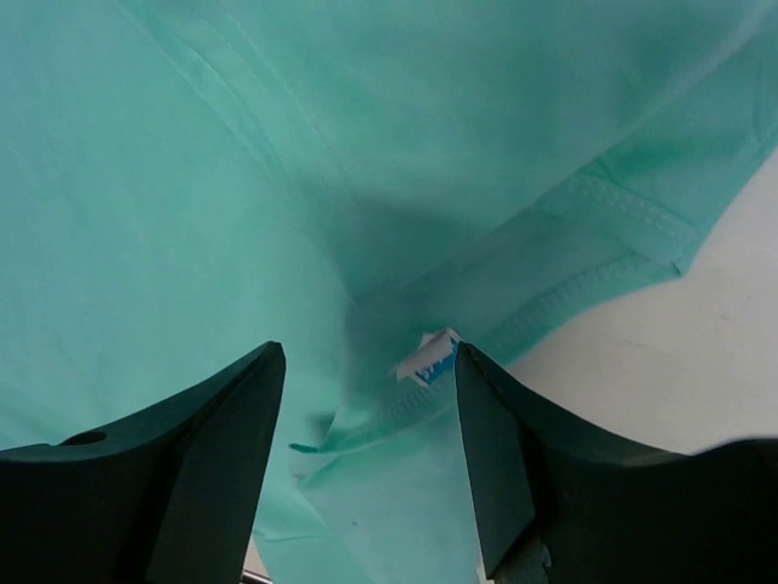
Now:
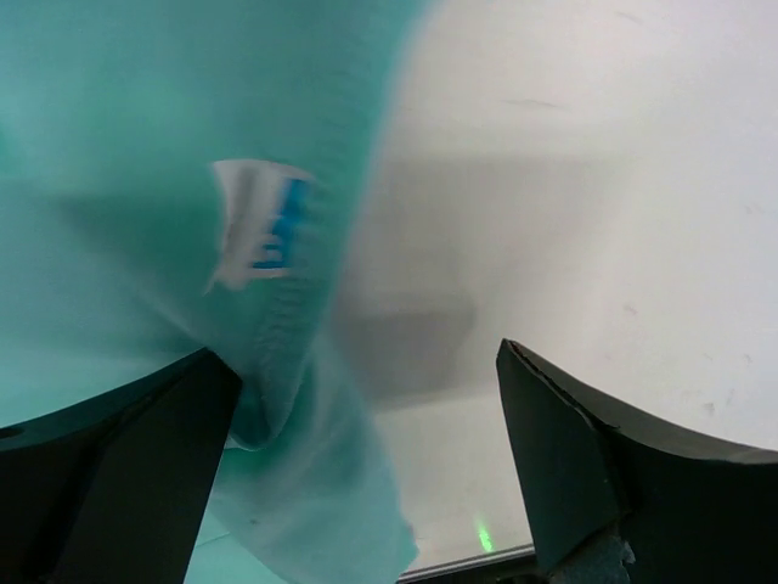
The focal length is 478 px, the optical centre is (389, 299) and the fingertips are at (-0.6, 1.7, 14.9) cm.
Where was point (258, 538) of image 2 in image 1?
[355, 539]
